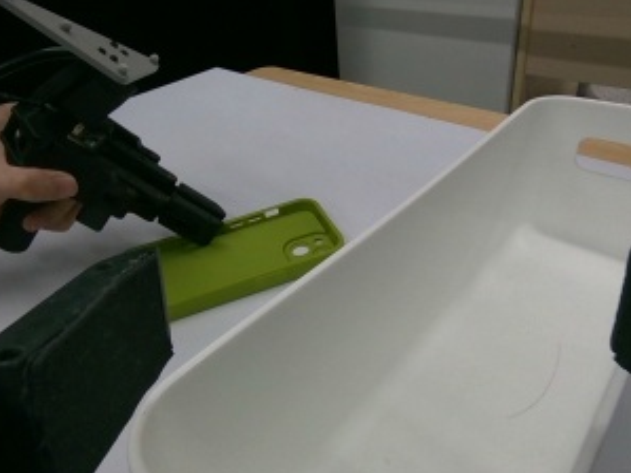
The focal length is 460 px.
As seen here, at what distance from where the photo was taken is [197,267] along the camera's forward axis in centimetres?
32.3

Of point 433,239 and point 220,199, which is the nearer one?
point 433,239

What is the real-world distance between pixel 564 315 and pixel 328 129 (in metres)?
0.321

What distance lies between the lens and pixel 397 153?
42.9cm

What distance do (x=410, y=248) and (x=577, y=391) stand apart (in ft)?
0.346

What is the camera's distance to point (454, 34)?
4.831 ft

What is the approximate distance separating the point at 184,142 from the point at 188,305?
0.910 ft

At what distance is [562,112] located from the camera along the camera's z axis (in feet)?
0.843

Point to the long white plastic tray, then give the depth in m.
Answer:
(534,115), 0.258 m

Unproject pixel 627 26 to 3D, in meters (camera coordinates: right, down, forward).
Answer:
(0.828, -0.558, 1.146)

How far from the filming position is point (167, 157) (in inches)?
19.09

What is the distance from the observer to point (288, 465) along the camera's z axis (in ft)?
0.601

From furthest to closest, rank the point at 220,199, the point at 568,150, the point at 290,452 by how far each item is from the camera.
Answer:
the point at 220,199, the point at 568,150, the point at 290,452

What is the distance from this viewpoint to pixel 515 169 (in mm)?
268

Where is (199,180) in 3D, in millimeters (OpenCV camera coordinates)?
(-107, -52, 433)

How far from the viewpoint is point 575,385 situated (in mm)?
210

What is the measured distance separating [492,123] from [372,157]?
0.166m

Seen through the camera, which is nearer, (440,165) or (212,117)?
(440,165)
